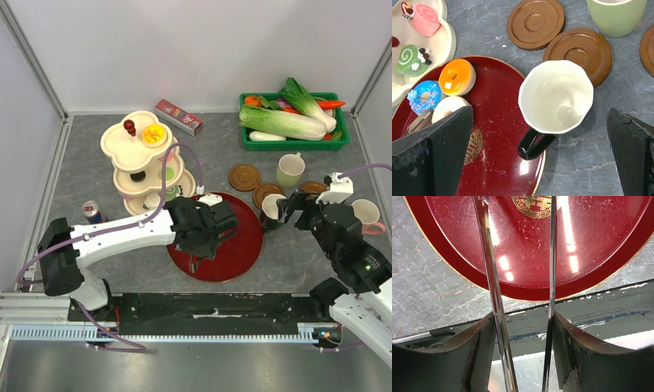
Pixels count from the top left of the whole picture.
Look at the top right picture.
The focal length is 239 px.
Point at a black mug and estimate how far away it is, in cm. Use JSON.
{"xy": [555, 97], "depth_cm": 26.7}
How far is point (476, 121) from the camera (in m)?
0.402
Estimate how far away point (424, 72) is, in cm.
46.6
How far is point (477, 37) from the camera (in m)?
0.468
